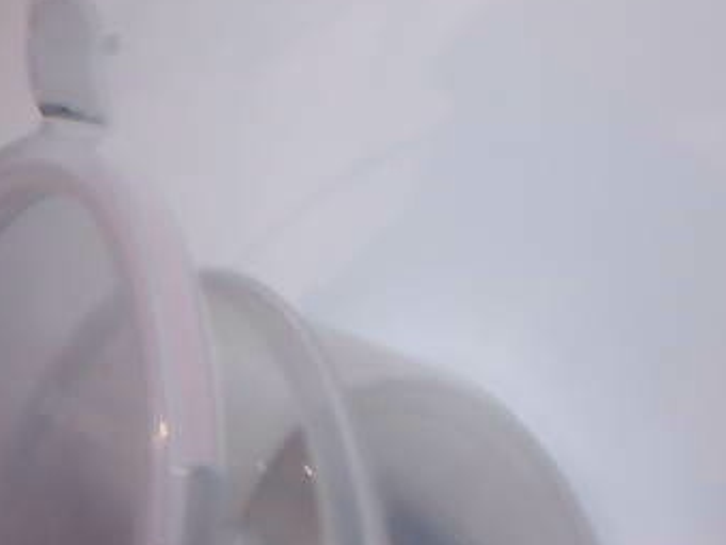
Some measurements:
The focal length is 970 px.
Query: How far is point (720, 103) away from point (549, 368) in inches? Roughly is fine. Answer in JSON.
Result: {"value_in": 3}
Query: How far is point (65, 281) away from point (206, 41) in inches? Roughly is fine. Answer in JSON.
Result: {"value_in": 9}
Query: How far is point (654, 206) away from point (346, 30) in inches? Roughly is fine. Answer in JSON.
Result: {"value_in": 6}
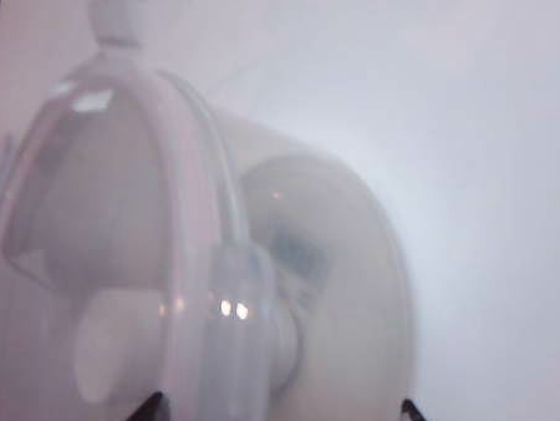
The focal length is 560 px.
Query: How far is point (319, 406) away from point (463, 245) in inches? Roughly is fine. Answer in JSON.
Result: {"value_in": 3}
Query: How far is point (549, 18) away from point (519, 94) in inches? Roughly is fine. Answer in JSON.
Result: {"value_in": 1}
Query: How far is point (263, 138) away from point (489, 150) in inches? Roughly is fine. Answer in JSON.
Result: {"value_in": 4}
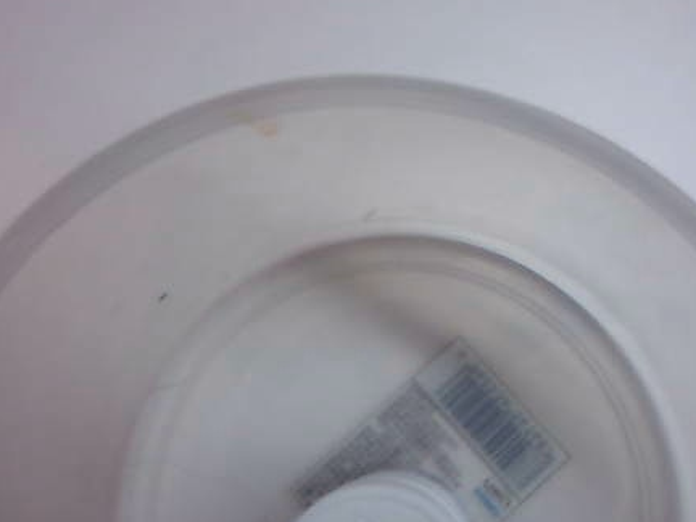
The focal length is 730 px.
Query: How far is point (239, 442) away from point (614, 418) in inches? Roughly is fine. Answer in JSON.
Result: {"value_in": 4}
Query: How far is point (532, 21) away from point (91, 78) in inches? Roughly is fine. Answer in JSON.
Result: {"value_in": 5}
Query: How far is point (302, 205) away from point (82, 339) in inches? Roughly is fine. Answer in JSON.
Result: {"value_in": 3}
